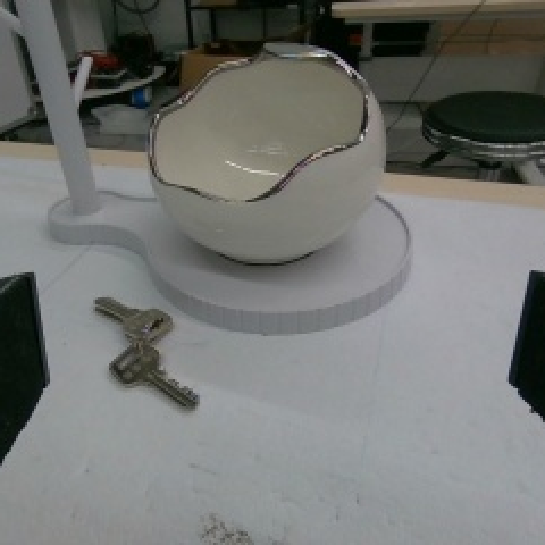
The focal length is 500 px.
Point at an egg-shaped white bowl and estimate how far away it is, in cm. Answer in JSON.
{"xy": [266, 141], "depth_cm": 33.1}
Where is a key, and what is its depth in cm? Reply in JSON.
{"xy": [135, 369], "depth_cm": 24.2}
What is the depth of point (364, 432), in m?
0.209
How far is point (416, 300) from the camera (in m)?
0.277
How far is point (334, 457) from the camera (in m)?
0.201
